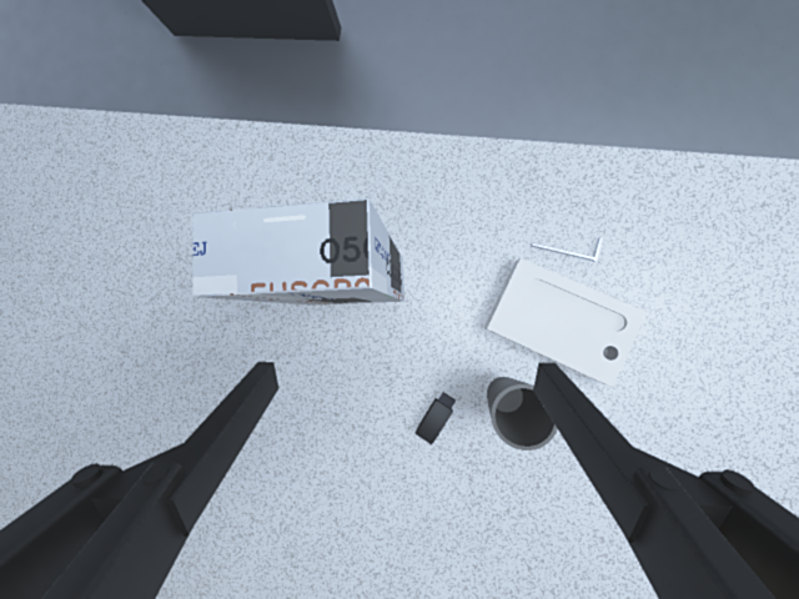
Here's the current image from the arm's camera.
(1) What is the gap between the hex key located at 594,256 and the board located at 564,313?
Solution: 1.7 centimetres
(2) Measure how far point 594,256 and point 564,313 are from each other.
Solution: 6.2 centimetres
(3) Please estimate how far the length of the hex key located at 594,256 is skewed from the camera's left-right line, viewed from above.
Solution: 15°
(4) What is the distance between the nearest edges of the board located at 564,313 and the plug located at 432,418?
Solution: 7.0 centimetres
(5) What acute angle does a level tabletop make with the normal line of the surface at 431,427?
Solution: 90°
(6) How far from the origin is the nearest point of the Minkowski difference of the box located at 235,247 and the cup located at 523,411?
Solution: 10.2 centimetres
